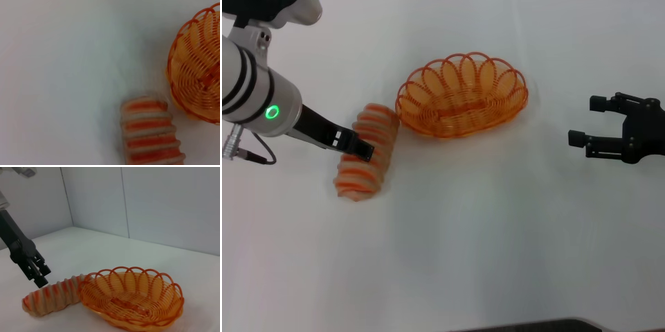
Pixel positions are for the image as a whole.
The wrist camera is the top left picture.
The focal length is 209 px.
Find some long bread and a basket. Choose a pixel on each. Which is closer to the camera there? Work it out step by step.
Long bread: pixel (149, 132), depth ≈ 20.7 cm
Basket: pixel (197, 77), depth ≈ 26.2 cm
Compare the depths: 20.7 < 26.2
Closer to the camera: long bread
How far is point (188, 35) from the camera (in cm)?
25.6
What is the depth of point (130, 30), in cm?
29.5
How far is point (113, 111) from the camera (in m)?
0.248
